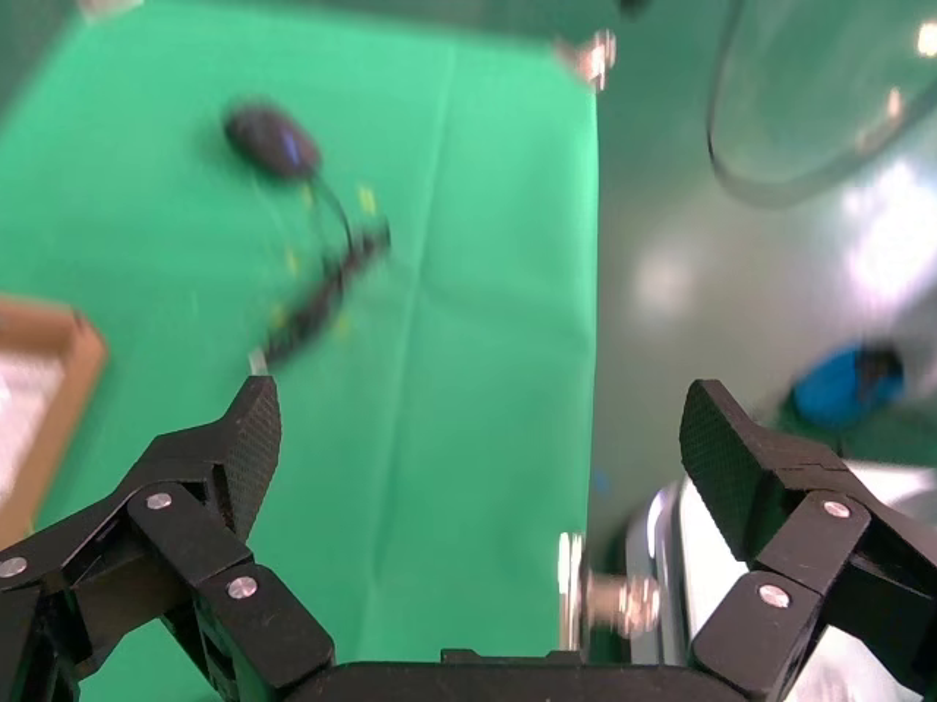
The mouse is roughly 2.4 inches across.
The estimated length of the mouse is 4.0 inches.
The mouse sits 24.0 inches from the camera.
